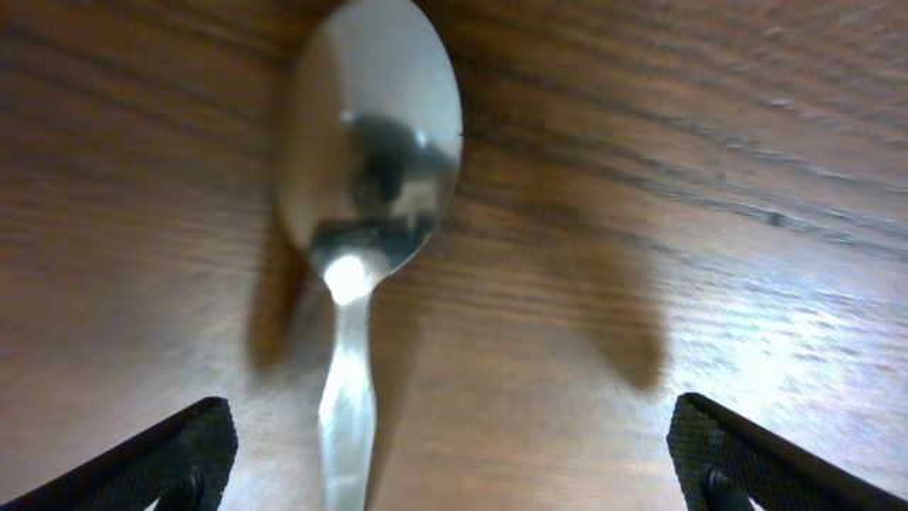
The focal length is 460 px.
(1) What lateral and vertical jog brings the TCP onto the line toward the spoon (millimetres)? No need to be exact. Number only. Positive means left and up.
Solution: [12, 53]
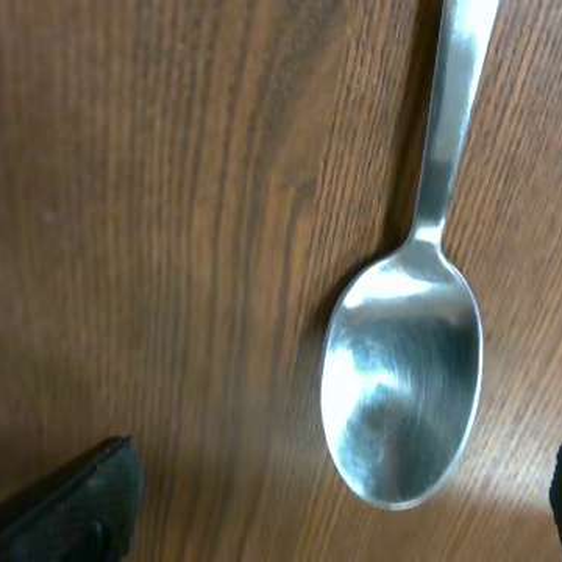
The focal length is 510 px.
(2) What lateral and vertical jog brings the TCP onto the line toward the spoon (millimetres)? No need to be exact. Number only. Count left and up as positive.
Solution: [-16, 2]
